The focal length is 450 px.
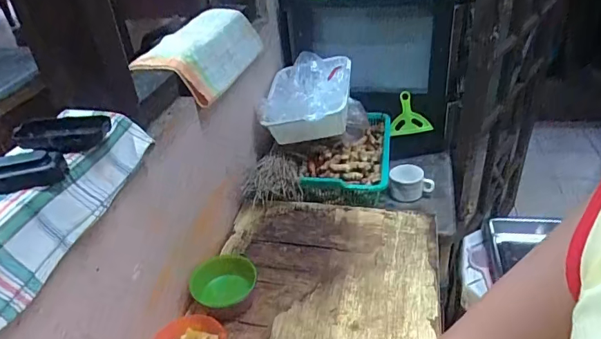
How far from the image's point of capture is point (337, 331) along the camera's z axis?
2.531 ft

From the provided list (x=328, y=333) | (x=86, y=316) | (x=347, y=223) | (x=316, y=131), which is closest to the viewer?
(x=86, y=316)

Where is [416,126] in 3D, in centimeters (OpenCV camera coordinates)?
(35.5, -13.2, 138.6)

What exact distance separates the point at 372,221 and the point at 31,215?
69.1 centimetres

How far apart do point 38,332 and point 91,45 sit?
0.378 metres

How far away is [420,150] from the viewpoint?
135.5 centimetres

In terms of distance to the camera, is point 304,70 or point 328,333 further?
point 304,70

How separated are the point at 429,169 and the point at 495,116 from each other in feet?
1.408

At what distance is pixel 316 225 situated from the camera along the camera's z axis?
1.012 metres

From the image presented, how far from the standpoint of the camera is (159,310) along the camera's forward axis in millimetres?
732

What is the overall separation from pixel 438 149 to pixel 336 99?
0.429 metres

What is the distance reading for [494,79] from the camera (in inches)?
56.98

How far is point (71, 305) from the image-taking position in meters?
0.538

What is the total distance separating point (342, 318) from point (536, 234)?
2.845 ft

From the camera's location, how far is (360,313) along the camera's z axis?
800 mm

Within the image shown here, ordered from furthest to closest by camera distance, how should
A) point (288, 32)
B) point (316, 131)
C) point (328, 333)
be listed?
1. point (288, 32)
2. point (316, 131)
3. point (328, 333)

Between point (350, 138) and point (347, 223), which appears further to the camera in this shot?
point (350, 138)

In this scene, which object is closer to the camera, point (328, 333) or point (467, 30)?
point (328, 333)

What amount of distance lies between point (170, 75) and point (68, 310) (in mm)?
441

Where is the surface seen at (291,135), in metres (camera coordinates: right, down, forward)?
(-0.022, -0.087, 1.156)

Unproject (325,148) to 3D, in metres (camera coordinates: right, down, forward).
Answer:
(0.066, -0.055, 1.182)

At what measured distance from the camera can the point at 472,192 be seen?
150.1 centimetres

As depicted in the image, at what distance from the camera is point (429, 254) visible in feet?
2.985
